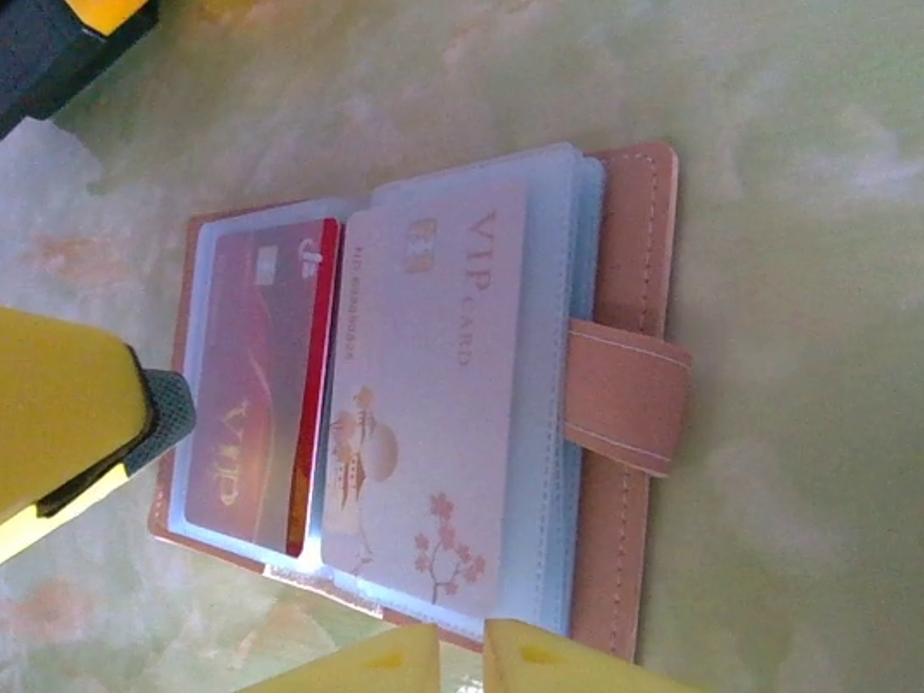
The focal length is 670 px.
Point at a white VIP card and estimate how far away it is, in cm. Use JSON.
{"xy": [431, 269], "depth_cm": 14.3}
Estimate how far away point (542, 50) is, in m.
0.148
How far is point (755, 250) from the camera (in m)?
0.117
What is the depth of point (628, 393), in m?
0.114
